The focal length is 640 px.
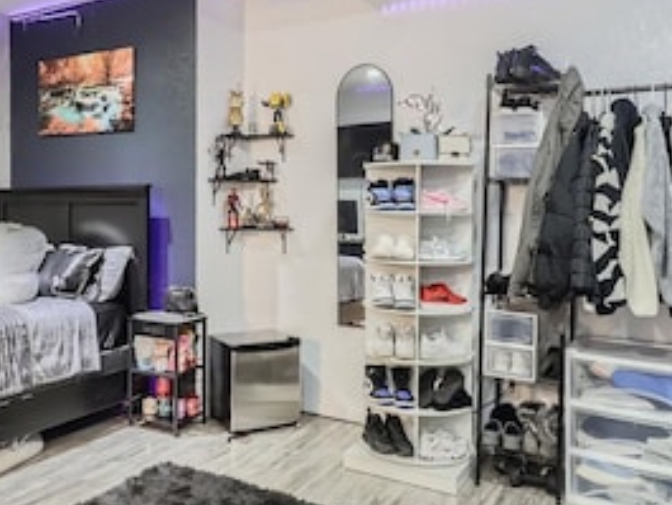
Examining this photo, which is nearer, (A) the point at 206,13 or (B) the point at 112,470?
(B) the point at 112,470

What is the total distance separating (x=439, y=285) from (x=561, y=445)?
90 centimetres

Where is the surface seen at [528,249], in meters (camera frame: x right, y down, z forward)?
(0.84, -0.03, 2.95)

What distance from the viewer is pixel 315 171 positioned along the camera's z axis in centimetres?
397

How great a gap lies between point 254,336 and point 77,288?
43.6 inches

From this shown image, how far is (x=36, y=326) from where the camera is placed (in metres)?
3.25

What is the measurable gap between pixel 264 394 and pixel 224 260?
0.89m

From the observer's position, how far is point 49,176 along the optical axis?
14.5ft

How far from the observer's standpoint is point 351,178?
383cm

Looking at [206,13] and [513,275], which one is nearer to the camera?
[513,275]

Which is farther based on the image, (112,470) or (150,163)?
(150,163)

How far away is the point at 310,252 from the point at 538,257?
1.55 metres

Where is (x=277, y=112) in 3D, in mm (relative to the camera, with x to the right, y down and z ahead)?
(-387, -894, 3967)

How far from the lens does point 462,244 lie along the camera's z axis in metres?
3.30

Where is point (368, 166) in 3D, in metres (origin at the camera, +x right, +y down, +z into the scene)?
(0.15, -0.46, 3.29)

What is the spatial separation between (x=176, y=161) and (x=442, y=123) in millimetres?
1614

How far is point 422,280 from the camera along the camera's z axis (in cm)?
333

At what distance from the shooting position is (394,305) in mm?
3218

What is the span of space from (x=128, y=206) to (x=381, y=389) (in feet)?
6.40

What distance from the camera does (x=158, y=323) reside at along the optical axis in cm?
360

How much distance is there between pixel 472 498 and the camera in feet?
9.94
